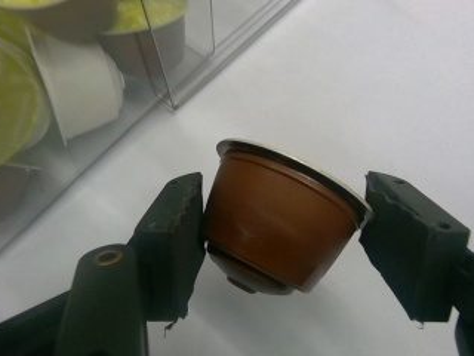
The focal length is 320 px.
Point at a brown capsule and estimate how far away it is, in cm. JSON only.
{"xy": [279, 218], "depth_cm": 7.5}
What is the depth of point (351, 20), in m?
0.223
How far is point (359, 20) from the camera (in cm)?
22.4
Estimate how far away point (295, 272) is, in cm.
7.5
